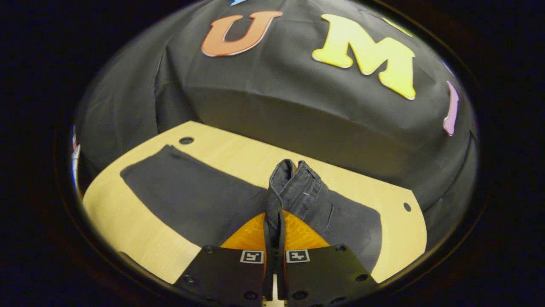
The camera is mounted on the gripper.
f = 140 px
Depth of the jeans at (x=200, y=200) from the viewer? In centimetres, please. 21.0
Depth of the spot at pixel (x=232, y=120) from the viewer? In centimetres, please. 45.5
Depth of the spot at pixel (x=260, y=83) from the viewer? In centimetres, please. 35.4
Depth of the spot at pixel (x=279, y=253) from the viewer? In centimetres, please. 6.9
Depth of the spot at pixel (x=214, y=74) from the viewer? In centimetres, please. 36.3
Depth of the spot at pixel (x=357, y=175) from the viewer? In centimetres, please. 42.1
